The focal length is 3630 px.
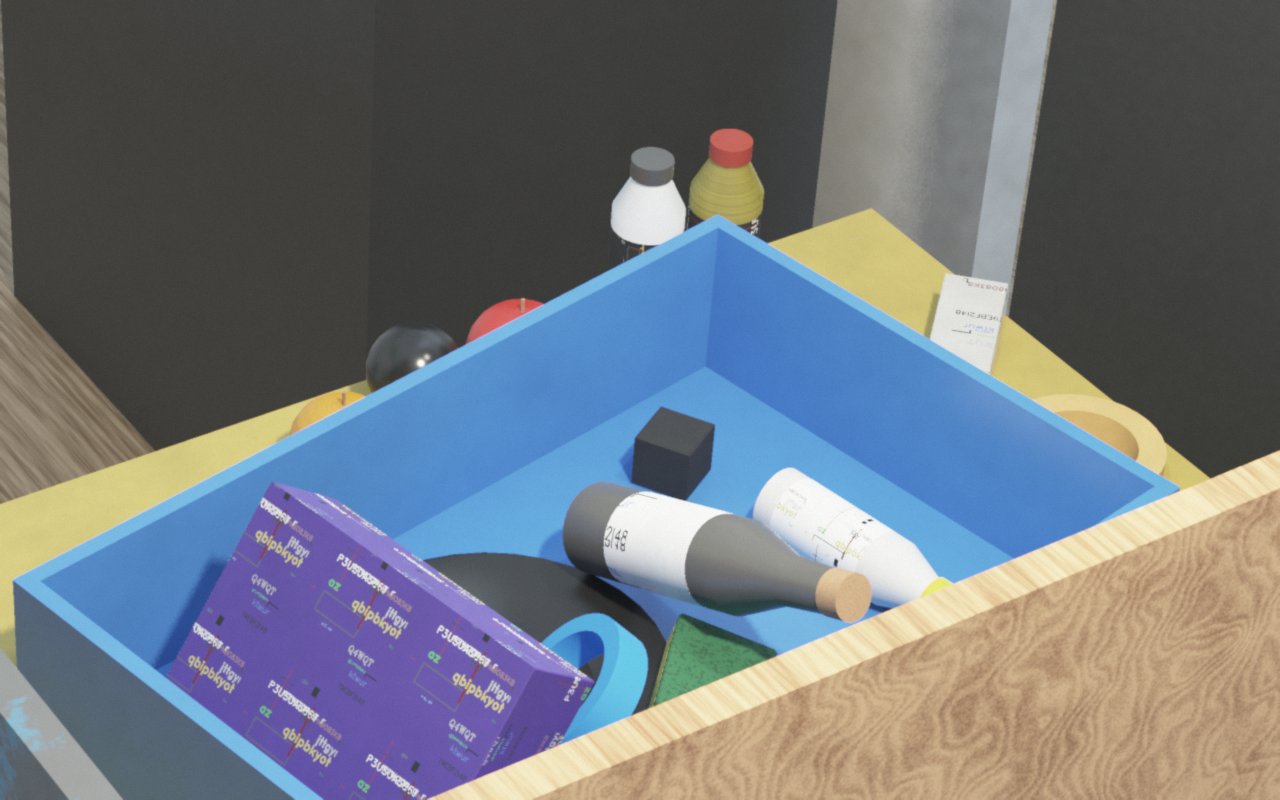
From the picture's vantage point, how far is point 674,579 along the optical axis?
2224 mm

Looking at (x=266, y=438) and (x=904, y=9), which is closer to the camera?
(x=266, y=438)

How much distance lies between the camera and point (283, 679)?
2096 millimetres

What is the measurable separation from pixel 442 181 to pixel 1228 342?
0.892 m

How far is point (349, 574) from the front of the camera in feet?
6.842

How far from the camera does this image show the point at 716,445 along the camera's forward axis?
2468 mm

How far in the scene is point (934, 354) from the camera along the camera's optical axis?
236.8cm

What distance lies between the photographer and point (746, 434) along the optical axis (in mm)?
2481

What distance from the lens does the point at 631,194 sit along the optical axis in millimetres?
2514

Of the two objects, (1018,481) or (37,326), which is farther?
(37,326)

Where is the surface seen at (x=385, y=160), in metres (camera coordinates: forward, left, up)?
(3.261, 0.228, 0.215)

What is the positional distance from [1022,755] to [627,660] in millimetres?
600

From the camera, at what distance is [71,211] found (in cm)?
387.4

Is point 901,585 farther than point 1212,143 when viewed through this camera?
No

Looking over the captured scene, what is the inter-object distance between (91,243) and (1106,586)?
8.082 ft

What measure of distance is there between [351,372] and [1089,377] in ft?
2.772

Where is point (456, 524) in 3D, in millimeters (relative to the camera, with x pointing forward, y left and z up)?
(2381, 120, -82)
